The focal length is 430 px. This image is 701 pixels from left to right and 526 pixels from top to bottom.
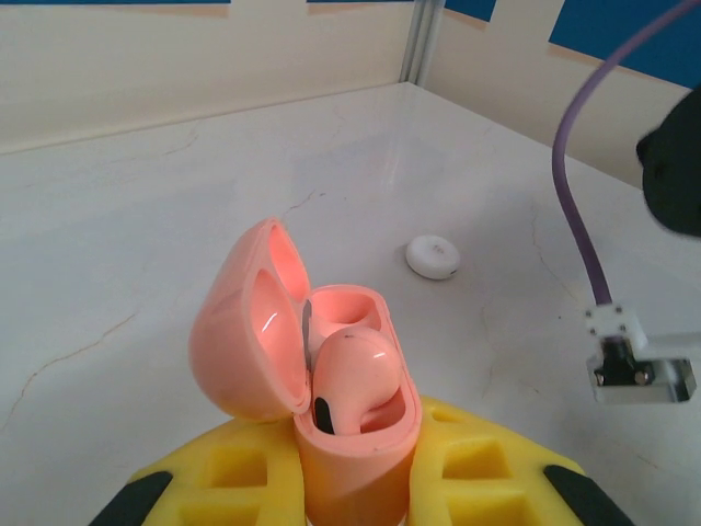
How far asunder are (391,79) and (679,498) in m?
0.78

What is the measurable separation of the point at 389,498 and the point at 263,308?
0.121 ft

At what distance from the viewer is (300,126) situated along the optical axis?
594 mm

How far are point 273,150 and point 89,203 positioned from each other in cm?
21.4

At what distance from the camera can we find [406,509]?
0.233 ft

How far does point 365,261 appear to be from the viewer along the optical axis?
39.4cm

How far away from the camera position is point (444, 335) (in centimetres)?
33.8

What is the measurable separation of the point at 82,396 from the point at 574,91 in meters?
0.75

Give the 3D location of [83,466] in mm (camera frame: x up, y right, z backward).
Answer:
(-110, -143, -228)

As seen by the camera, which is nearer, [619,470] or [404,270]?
[619,470]

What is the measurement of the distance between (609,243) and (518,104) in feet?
1.20

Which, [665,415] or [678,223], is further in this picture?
[665,415]

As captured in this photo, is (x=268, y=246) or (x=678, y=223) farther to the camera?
(x=678, y=223)

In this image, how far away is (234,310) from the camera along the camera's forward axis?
6.1 cm

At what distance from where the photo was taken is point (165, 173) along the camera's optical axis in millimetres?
455

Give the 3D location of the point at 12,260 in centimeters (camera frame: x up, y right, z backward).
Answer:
(0.0, -26.4, -33.1)

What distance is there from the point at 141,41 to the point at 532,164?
53.3 centimetres

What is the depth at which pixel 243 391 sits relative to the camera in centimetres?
6.2

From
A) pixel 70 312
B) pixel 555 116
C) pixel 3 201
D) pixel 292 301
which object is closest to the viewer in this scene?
pixel 292 301

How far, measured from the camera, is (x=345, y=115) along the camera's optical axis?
0.65m

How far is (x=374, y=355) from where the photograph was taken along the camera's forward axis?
0.225ft

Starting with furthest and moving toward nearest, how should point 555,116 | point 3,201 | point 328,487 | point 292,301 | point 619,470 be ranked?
point 555,116, point 3,201, point 619,470, point 292,301, point 328,487

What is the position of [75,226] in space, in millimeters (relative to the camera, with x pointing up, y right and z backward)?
(30, -241, -372)
